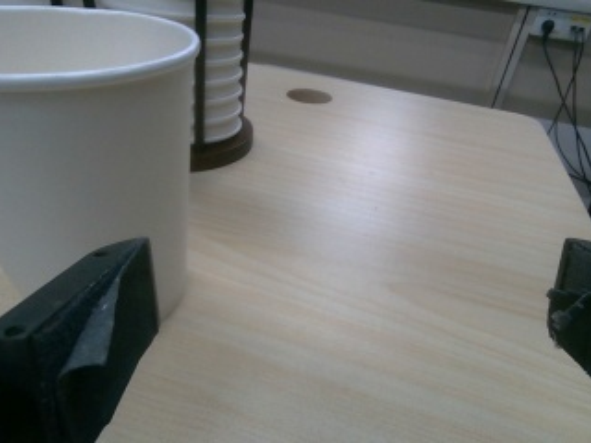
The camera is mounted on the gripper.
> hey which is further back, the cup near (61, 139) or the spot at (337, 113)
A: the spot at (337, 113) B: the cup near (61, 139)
A: the spot at (337, 113)
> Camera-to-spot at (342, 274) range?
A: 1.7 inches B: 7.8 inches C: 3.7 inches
B: 7.8 inches
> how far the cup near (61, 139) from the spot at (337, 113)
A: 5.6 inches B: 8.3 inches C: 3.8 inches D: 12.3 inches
D: 12.3 inches
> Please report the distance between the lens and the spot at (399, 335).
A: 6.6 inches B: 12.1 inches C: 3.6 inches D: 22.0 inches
A: 6.6 inches
